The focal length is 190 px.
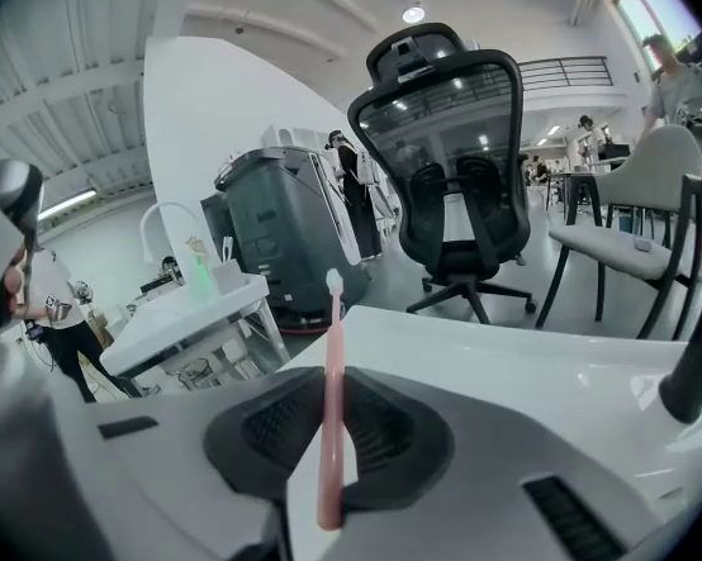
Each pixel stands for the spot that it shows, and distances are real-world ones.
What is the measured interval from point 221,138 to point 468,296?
8.326ft

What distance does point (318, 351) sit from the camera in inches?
8.62

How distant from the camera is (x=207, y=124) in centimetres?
130.9

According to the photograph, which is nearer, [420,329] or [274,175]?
[420,329]

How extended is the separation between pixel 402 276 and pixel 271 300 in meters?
1.03

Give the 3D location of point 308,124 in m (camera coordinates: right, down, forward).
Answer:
(-0.599, -2.325, 2.335)

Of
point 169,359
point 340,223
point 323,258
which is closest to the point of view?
point 169,359

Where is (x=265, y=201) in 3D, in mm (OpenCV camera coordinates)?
(-424, -394, 862)

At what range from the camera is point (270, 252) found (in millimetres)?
962

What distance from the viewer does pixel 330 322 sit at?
1023 millimetres

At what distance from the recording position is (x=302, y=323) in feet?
3.45

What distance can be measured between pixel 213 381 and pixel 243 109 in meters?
2.82

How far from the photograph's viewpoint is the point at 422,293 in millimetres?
1229

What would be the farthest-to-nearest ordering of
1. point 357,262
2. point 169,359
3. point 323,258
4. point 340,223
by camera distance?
1. point 357,262
2. point 340,223
3. point 323,258
4. point 169,359

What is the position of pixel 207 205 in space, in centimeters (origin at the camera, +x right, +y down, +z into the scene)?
(-107.5, -56.4, 116.5)

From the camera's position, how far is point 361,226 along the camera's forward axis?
211.4 cm

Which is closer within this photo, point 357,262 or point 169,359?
point 169,359

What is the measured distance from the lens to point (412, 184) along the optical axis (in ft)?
2.08

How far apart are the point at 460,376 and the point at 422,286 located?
4.121 feet

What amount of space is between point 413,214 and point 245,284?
65.4cm

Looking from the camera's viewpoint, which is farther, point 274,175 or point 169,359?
point 274,175

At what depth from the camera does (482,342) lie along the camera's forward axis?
0.16 m

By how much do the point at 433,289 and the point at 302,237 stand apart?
898 mm
